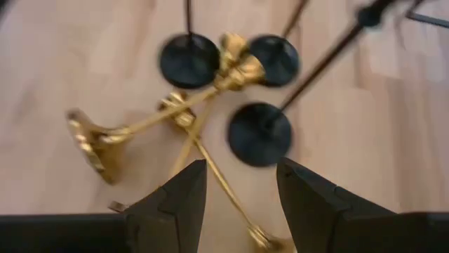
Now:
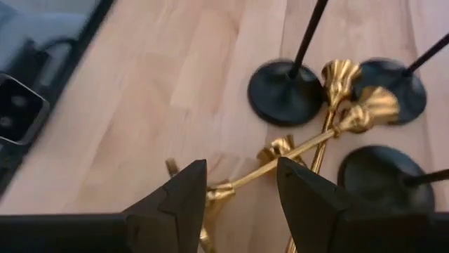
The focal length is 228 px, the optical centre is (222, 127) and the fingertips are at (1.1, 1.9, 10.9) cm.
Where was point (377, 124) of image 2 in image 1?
[252, 84]
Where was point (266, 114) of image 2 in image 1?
[172, 78]
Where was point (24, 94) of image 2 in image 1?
out of view
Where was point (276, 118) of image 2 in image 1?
[180, 82]
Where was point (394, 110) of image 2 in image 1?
[262, 73]
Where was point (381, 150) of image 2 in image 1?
[260, 106]
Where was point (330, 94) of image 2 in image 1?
[221, 61]
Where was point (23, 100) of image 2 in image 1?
out of view
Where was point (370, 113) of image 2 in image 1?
[243, 75]
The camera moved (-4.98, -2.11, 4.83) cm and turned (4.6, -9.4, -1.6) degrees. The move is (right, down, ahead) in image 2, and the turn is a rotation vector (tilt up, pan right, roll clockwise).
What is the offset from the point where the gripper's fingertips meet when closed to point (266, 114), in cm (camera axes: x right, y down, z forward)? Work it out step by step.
Same point in image 1: (172, 78)
Lens distortion: small
Corrected for the turn = (172, 78) rotated by (-4.6, 9.4, 1.6) degrees = (212, 97)
Disparity in x = 212 - 266 = -54 px
Pixels from centre = 212 - 222 = -10 px
Depth = (focal length · move right - pixels from centre · move ahead) / disparity = (228 · (-4.98) - (-10) · 4.83) / (-54) = (-1135.44 - (-48.3)) / (-54) = -1087.14 / (-54) = 20.1 cm
Right of the camera = (x - centre x) · depth / focal length = (266 - 222) · 20.1 / 228 = 3.9 cm
Down from the camera = (y - centre y) · depth / focal length = (114 - 127) · 20.1 / 228 = -1.1 cm
Offset = (right, down, depth) - fingertips = (3.9, -1.1, 20.1) - (1.1, 1.9, 10.9) = (2.8, -3.0, 9.2) cm
Is that point where the fingertips would close? no
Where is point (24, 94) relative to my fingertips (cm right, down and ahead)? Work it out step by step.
Same point in image 1: out of view, so can't triangulate
Depth ≈ 17.9 cm
Right of the camera ≈ -15.7 cm
Down from the camera ≈ -2.6 cm
Offset = (right, down, depth) - fingertips = (-15.7, -2.6, 17.9) - (1.1, 1.9, 10.9) = (-16.8, -4.5, 7.0) cm
Is that point where the fingertips would close? no
